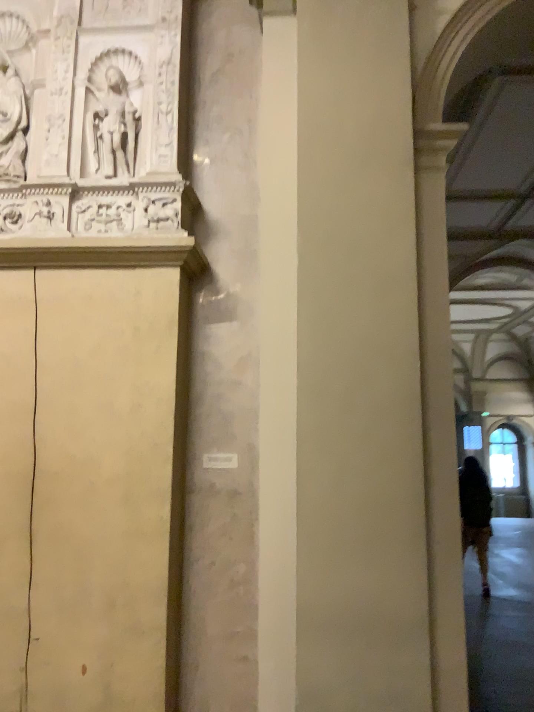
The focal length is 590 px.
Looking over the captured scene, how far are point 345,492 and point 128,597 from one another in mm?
1075

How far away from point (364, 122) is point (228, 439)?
166cm

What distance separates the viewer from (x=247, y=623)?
9.18ft

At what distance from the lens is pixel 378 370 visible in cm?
259

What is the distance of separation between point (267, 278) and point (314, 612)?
155cm

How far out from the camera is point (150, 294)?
2.85 m

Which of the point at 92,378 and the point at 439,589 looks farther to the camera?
the point at 92,378

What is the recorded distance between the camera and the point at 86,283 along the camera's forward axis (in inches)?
114

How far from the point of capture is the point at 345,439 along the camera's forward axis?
2.55 metres

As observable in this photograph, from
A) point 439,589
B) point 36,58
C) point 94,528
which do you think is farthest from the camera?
point 36,58

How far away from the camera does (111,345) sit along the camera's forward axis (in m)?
2.82

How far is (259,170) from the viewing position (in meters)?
3.13

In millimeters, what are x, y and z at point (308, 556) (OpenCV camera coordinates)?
(170, 848, 2477)

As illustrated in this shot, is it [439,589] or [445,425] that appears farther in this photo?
[445,425]

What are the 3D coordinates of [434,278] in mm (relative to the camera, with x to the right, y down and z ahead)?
(776, -355, 2766)

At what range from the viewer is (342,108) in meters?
2.79

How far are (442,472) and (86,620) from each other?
1711 millimetres

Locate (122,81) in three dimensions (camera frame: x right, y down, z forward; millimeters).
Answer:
(-775, -1453, 3141)

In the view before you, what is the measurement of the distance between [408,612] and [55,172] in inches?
105

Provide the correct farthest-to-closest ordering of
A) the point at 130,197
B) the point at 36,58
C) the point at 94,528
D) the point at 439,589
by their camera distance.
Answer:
1. the point at 36,58
2. the point at 130,197
3. the point at 94,528
4. the point at 439,589

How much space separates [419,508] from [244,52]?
2582 millimetres

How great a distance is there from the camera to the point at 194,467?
295 cm

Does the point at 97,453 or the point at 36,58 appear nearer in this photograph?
the point at 97,453
